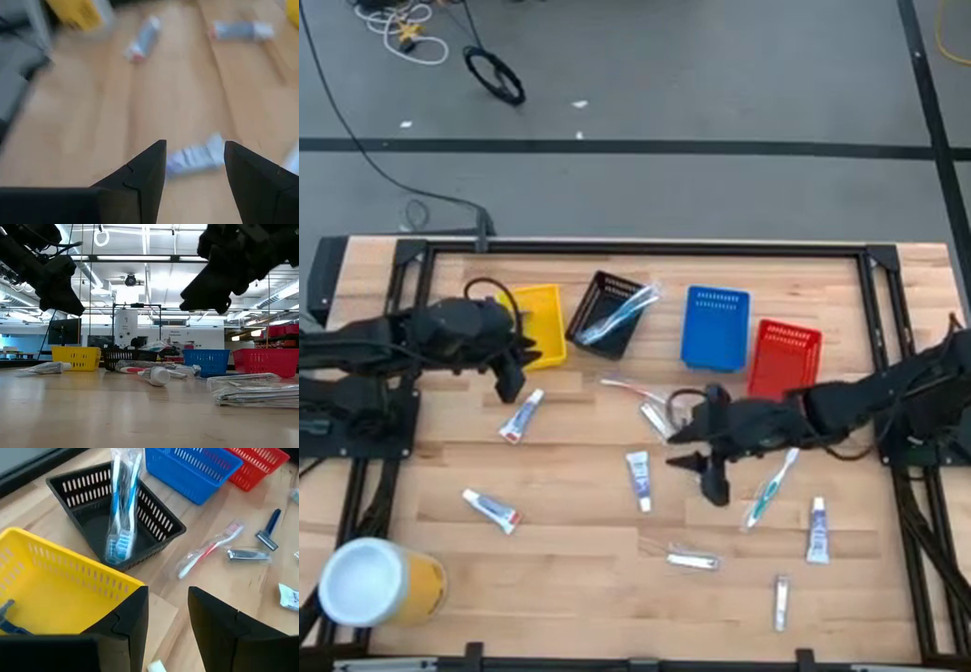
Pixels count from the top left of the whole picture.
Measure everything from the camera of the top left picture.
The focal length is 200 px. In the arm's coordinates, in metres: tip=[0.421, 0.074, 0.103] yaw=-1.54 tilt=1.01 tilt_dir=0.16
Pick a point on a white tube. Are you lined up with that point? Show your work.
White tube: pixel (194, 155)
Where the gripper would land if lowered vertically: (215, 199)
Offset right in the picture ≈ -0.016 m
Offset up in the picture ≈ 0.041 m
Picture right, in the arm's axes = (cos(yaw), sin(yaw)) = (cos(-1.54), sin(-1.54)) = (0.031, -1.000)
Picture up, in the arm's axes = (-sin(yaw), cos(yaw)) = (1.000, 0.031)
Move = offset right · picture right + offset up · picture up = -0.016 · (0.031, -1.000) + 0.041 · (1.000, 0.031) = (0.041, 0.017) m
New position = tip + move = (0.421, 0.074) + (0.041, 0.017) = (0.462, 0.091) m
Distance to move = √(0.041² + 0.017²) = 0.044 m
Lined up (within 0.02 m)? 0.044 ≥ 0.02, so no
